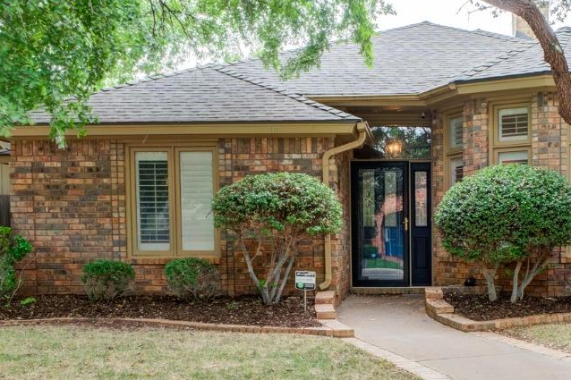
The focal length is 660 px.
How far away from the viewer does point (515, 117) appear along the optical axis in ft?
31.8

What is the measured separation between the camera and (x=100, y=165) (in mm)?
10935

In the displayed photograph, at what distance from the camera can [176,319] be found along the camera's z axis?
9.04 metres

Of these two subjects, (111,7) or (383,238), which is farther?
(383,238)

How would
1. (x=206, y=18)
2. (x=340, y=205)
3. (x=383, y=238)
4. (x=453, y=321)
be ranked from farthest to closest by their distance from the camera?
1. (x=206, y=18)
2. (x=383, y=238)
3. (x=340, y=205)
4. (x=453, y=321)

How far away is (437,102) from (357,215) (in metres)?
2.58

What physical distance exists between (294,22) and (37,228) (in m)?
4.97

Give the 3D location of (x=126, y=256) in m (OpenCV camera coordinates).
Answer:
(-2.32, 1.03, 10.88)

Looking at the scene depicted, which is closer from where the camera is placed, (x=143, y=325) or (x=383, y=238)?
(x=143, y=325)

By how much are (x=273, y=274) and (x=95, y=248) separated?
2.98 m

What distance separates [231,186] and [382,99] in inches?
123

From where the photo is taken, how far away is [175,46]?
50.0ft

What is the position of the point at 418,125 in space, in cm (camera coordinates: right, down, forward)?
(243, -118, 1184)

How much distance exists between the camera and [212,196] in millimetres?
10751

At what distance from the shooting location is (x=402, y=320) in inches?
350

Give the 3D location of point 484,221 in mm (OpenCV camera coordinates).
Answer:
(2591, 408, 8273)

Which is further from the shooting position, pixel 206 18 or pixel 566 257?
pixel 206 18

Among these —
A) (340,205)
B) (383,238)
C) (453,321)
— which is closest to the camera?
(453,321)

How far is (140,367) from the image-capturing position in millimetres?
6309

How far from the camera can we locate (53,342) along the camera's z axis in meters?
7.76

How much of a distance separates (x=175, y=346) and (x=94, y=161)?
4516 mm

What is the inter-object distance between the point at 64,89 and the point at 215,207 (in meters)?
2.33

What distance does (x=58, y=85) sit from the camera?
9.20 metres
